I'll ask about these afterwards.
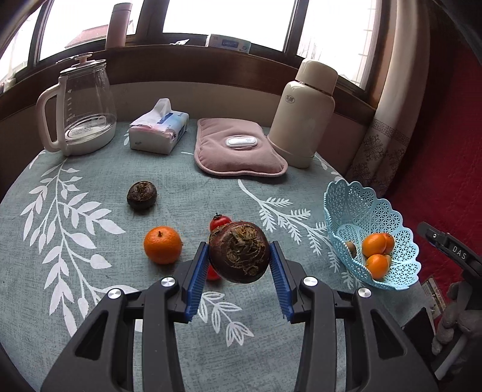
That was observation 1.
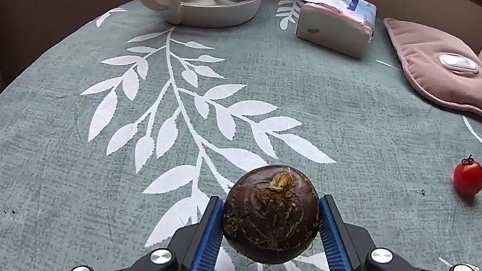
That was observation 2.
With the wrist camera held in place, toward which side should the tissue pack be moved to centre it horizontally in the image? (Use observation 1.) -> right
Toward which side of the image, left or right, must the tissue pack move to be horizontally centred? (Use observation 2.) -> left
